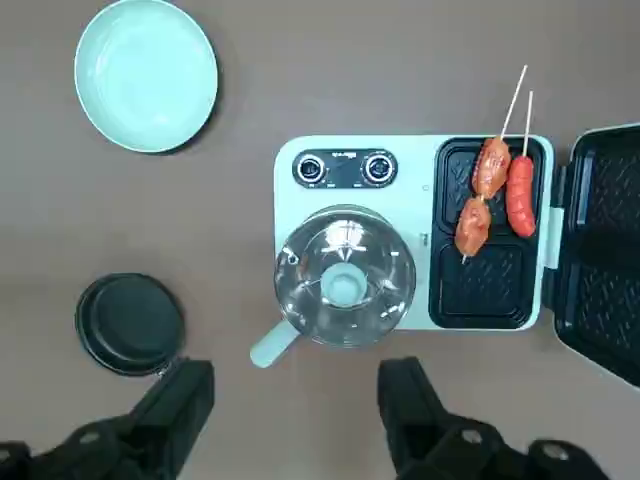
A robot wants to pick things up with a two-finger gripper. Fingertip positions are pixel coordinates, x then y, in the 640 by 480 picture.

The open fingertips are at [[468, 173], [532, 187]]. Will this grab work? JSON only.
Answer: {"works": true}

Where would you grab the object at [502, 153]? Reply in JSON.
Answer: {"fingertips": [[466, 186], [532, 196]]}

